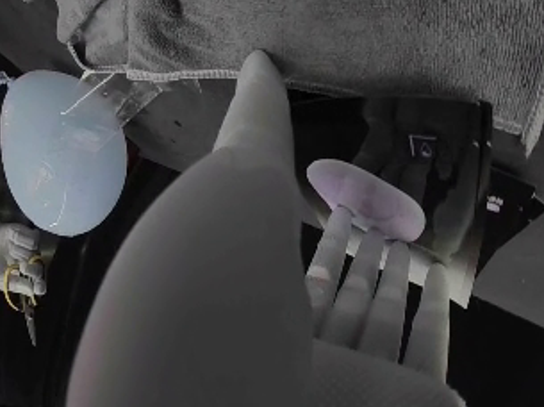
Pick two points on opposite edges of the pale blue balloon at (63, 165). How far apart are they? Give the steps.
Actual size ~ 17.1 cm
Endpoints: (63, 74), (63, 234)
Apparent size = 234 - 74 = 160 px
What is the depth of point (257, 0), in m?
0.079
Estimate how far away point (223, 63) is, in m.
0.113
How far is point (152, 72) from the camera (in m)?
0.125
